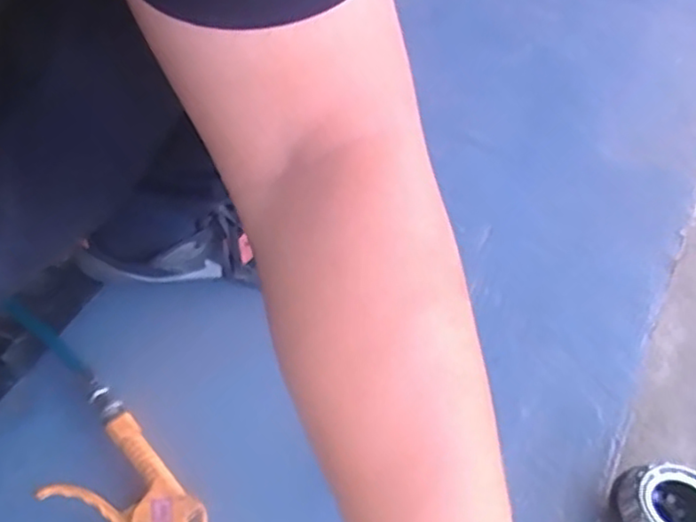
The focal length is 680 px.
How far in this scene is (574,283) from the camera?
0.683 m

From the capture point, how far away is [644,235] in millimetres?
717

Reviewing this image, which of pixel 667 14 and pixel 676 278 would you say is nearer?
pixel 676 278

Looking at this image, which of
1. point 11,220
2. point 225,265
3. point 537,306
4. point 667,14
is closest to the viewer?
point 11,220

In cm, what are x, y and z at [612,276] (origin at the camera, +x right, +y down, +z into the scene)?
(25.9, 1.6, 68.5)

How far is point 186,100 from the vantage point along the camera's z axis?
0.957 feet

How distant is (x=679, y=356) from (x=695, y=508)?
164 mm

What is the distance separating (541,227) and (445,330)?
49.1 centimetres

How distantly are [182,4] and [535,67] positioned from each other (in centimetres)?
74.5

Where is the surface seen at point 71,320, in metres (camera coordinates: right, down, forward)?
(-0.265, 0.057, 0.630)

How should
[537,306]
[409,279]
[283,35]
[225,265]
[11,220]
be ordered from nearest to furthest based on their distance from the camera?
[283,35], [409,279], [11,220], [225,265], [537,306]

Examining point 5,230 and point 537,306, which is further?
point 537,306

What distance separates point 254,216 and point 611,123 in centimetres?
65.4

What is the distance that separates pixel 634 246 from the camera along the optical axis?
27.87 inches

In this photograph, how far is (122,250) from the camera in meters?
0.575

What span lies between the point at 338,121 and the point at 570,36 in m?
0.756

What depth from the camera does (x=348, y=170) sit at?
10.92 inches

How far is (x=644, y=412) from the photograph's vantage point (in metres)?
0.593

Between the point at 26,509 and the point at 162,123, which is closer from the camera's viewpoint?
the point at 162,123

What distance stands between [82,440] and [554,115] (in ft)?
2.128

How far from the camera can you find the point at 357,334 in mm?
274

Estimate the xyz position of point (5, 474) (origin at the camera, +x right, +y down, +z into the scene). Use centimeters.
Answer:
(-27.9, 17.4, 52.9)

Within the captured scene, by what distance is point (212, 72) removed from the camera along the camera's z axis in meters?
0.264
